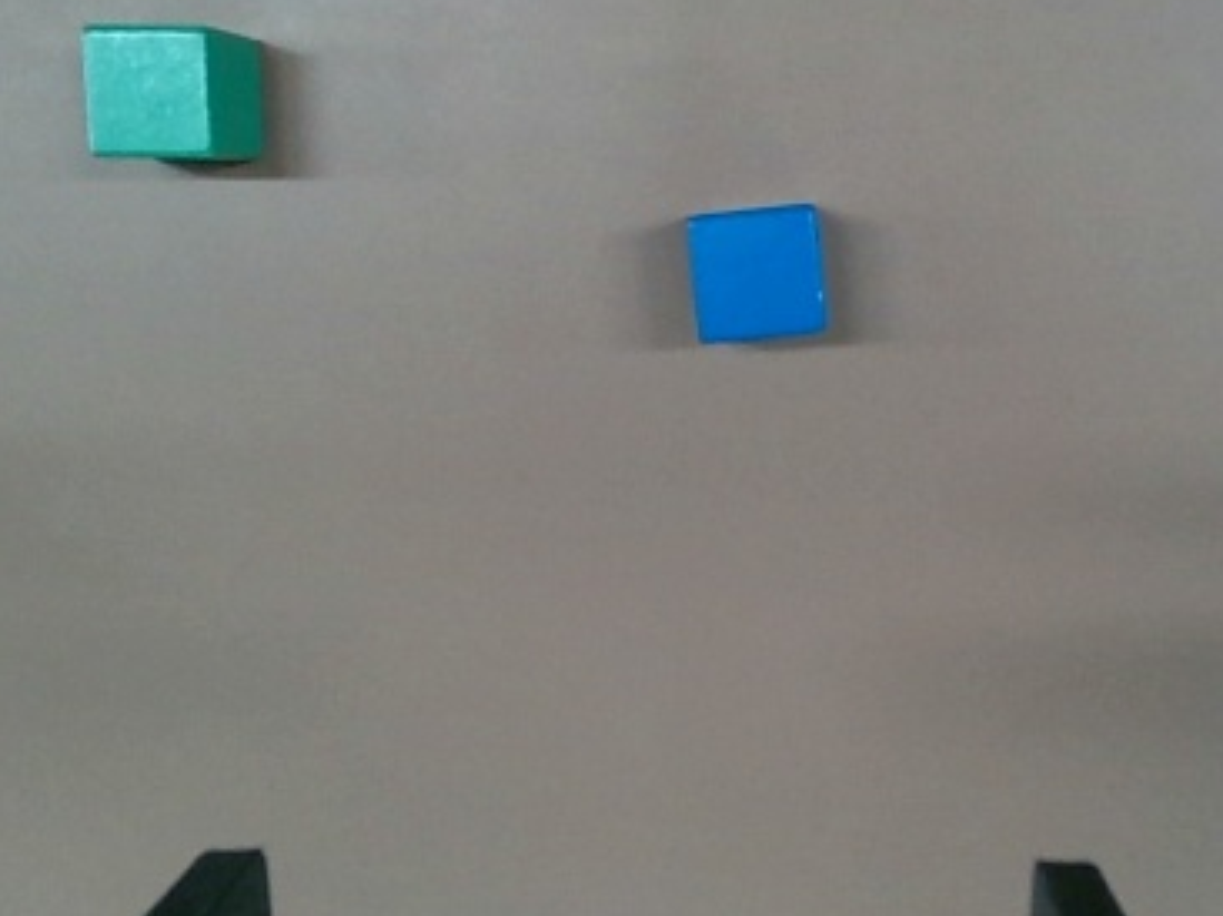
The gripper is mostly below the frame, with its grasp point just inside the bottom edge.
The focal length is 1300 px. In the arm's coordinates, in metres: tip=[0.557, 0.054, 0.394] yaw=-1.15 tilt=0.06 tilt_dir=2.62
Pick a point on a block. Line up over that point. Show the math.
Block: at (175, 88)
Spot straight below the gripper: (758, 419)
Error right in the picture ≈ -0.221 m
Error up in the picture ≈ 0.140 m
Picture right, in the arm's axes = (cos(yaw), sin(yaw)) = (cos(-1.15), sin(-1.15)) = (0.408, -0.913)
Picture up, in the arm's axes = (-sin(yaw), cos(yaw)) = (0.913, 0.408)
Move = error right × picture right + error up × picture up = -0.221 × (0.408, -0.913) + 0.140 × (0.913, 0.408) = (0.038, 0.259) m
Target = tip + move = (0.557, 0.054) + (0.038, 0.259) = (0.595, 0.313) m
Distance to move = √(0.038² + 0.259²) = 0.262 m
Lined up to begin with (within 0.02 m)? 0.262 ≥ 0.02, so no
